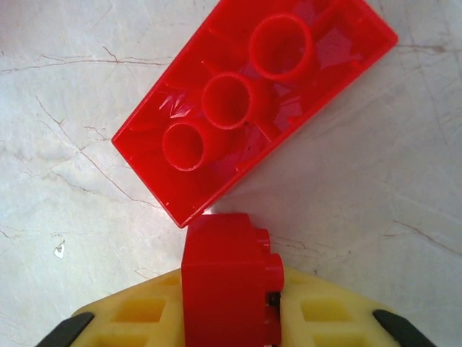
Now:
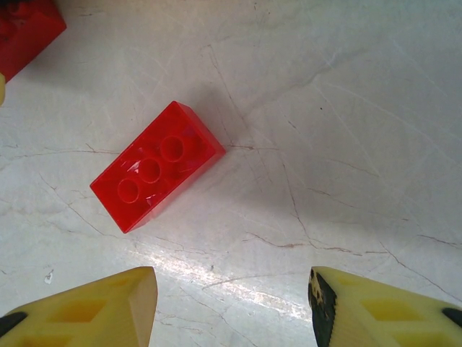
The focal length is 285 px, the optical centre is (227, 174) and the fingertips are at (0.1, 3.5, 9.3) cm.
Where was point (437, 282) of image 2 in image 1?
out of view
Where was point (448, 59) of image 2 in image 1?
out of view
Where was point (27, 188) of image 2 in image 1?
[22, 120]
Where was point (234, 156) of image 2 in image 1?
[393, 68]
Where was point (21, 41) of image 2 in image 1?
out of view
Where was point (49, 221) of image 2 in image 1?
[55, 172]
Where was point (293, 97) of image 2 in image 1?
out of view
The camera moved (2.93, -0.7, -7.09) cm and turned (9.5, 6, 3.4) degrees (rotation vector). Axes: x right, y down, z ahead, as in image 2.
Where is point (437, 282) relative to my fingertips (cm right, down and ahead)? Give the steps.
Match in image 1: out of view, so can't triangulate
Depth by eye ≈ 12.9 cm
Right of the camera ≈ 9.7 cm
Down from the camera ≈ 4.9 cm
Offset = (right, down, depth) − fingertips = (9.7, 4.9, 12.9) − (0.1, 3.5, 9.3) = (9.6, 1.4, 3.6) cm
Would closing now pinch that exact spot? no
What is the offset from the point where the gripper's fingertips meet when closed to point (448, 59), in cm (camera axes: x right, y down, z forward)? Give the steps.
Match in image 1: out of view, so can't triangulate
Depth by eye ≈ 12.2 cm
Right of the camera ≈ 9.6 cm
Down from the camera ≈ -5.0 cm
Offset = (right, down, depth) − fingertips = (9.6, -5.0, 12.2) − (0.1, 3.5, 9.3) = (9.5, -8.5, 2.9) cm
Would closing now pinch that exact spot? no
